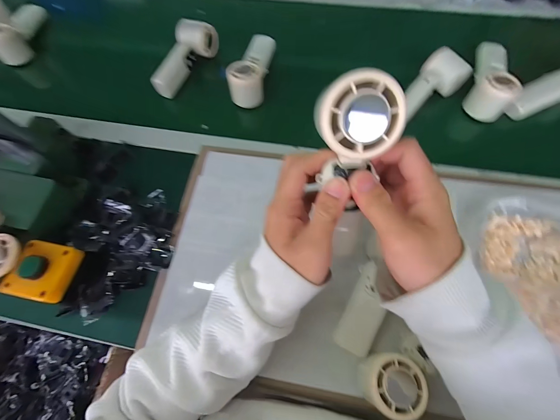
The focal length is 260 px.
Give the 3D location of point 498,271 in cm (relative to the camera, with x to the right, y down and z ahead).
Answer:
(27.4, 7.7, 32.6)

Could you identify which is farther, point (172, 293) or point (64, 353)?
point (64, 353)

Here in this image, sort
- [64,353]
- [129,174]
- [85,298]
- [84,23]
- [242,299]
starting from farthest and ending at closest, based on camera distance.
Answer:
[84,23] > [64,353] > [129,174] > [85,298] > [242,299]

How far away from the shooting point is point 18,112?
369 mm

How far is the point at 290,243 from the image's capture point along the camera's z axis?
0.675 ft

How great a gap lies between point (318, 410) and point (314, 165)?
280 mm

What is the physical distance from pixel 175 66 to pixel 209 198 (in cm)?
26.8

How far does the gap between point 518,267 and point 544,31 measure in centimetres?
62.0

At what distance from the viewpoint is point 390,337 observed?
1.006 ft

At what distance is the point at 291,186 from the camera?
0.212 metres

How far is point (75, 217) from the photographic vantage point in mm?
396

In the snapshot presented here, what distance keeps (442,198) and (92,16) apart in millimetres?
903

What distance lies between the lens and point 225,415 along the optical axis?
0.267 meters

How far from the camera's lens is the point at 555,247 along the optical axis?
0.337 metres

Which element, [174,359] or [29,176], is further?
[29,176]

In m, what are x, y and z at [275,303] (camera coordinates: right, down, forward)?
(-0.003, 0.076, 0.212)

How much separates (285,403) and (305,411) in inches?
0.97

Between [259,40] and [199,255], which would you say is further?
[259,40]

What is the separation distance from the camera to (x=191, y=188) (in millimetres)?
409

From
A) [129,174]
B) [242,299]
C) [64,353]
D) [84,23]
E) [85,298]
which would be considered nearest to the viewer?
[242,299]

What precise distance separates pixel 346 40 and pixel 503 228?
1.816 ft

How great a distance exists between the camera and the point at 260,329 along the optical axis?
0.216m

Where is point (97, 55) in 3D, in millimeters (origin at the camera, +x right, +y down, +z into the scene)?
(-480, -407, 683)
